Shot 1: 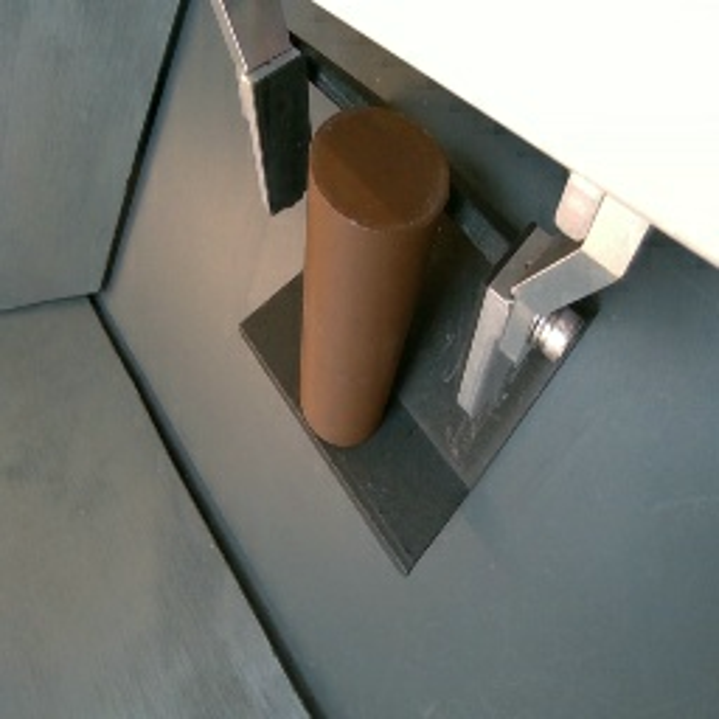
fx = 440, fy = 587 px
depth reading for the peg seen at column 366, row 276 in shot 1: 12 centimeters
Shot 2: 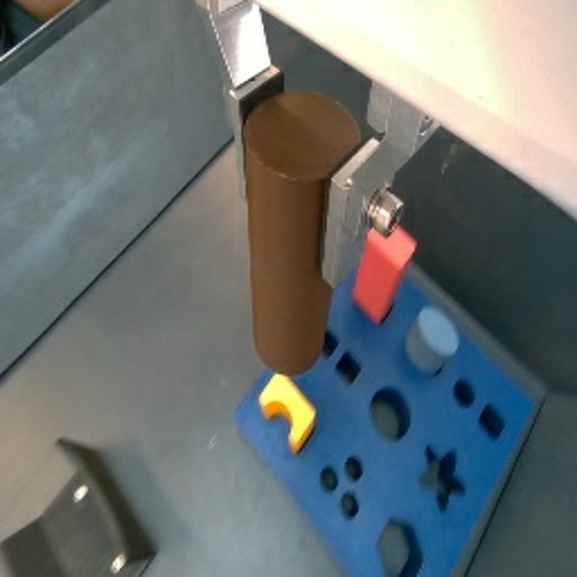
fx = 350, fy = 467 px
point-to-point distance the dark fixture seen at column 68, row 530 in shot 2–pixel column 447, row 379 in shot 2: 44 centimeters
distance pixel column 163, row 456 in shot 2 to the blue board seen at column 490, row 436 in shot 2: 37 centimeters
